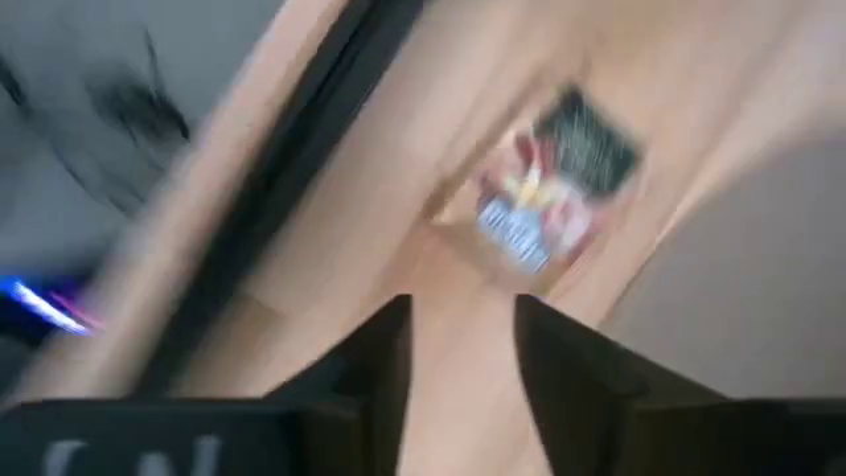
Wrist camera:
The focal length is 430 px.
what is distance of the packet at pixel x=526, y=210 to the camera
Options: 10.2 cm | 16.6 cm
16.6 cm
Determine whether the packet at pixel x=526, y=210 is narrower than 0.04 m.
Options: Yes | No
No
